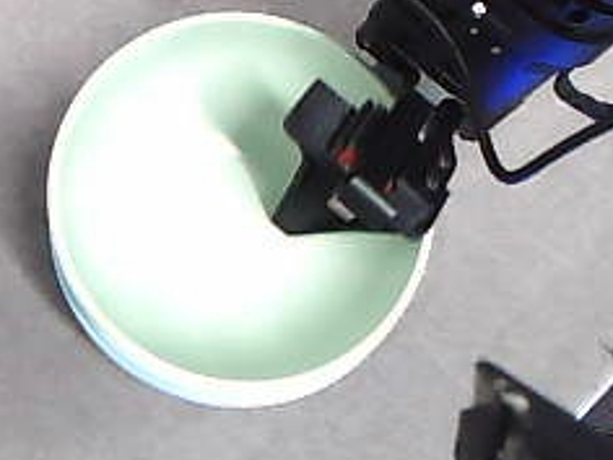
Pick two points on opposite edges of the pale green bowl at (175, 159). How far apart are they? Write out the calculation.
Physical size ≈ 15.2 cm
Edges: (176, 21), (283, 402)
Apparent size = √((283 − 176)² + (402 − 21)²) = 396 px
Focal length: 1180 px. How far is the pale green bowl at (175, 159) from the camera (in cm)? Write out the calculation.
Distance = focal length × physical size / apparent size = 1180 × 15.2 / 396 = 45.3 cm
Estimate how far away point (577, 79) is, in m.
0.567
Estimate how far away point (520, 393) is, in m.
0.121
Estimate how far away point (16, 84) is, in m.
0.513
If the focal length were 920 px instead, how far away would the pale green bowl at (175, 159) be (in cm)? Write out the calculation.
Distance = focal length × physical size / apparent size = 920 × 15.2 / 396 = 35.3 cm
